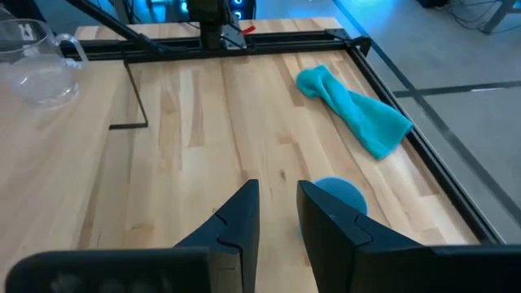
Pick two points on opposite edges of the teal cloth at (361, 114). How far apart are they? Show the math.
True size ≈ 25.7 cm
Endpoints: (306, 70), (397, 143)
Size in pixels = sqrt((397 - 306)^2 + (143 - 70)^2) = 117 px
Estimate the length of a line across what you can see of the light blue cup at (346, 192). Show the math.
True size ≈ 6.5 cm
Endpoints: (322, 177), (366, 204)
Size in pixels = sqrt((366 - 322)^2 + (204 - 177)^2) = 52 px
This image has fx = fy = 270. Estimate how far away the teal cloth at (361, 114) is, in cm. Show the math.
Depth = focal length * true size / size in pixels = 270 * 25.7 / 117 = 59.3 cm
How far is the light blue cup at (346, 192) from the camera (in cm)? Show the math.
Depth = focal length * true size / size in pixels = 270 * 6.5 / 52 = 33.8 cm
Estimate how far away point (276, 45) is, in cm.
69.9
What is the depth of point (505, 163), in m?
1.598
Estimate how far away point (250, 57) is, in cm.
68.4
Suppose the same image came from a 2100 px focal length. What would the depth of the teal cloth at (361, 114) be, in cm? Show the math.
Depth = focal length * true size / size in pixels = 2100 * 25.7 / 117 = 461.3 cm
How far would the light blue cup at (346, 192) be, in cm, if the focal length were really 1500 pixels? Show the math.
Depth = focal length * true size / size in pixels = 1500 * 6.5 / 52 = 187.5 cm
